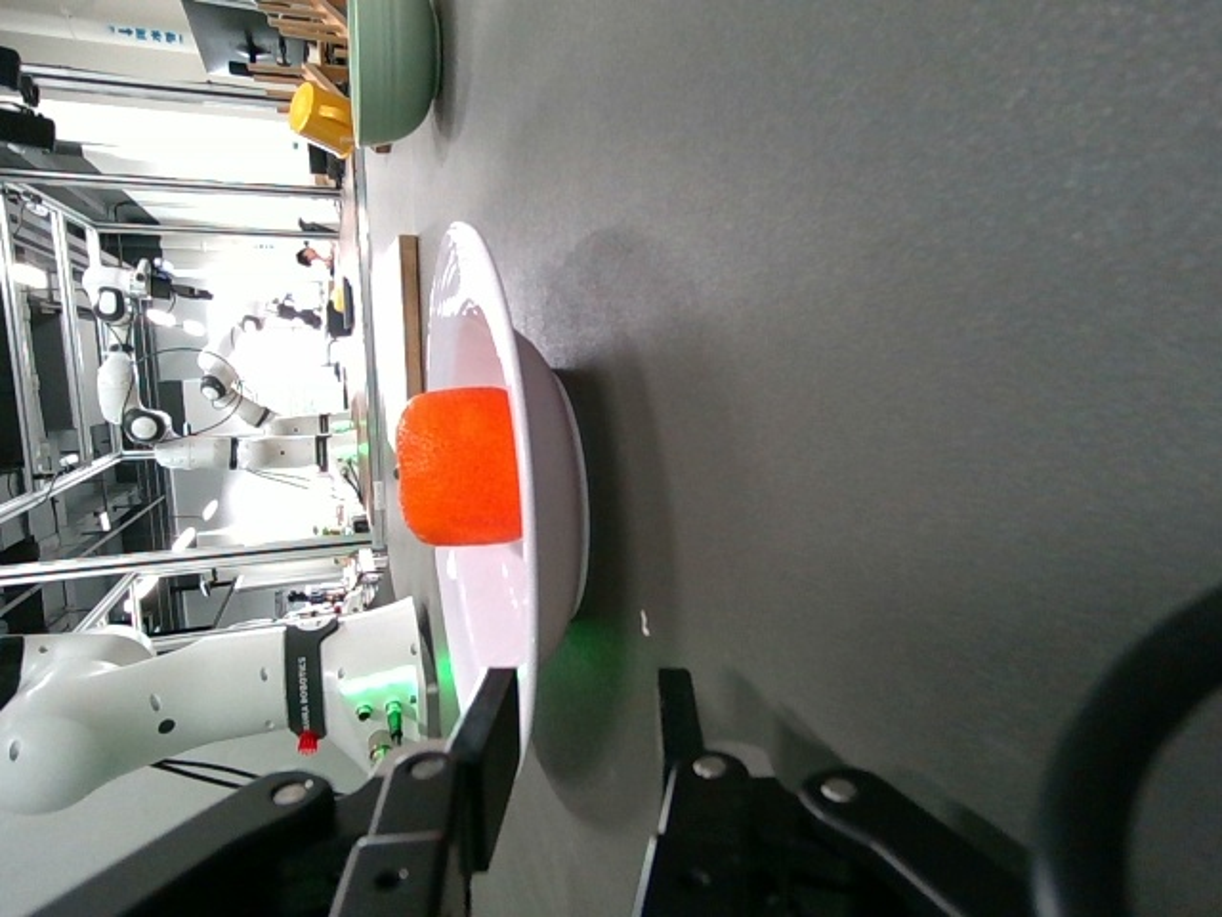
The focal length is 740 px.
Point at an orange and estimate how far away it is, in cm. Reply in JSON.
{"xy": [461, 497], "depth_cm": 26.4}
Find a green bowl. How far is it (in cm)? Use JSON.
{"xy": [392, 33], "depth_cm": 47.9}
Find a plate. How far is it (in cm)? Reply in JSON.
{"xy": [510, 597], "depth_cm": 32.7}
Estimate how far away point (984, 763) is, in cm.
10.4
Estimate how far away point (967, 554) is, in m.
0.105
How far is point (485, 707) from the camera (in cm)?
14.2
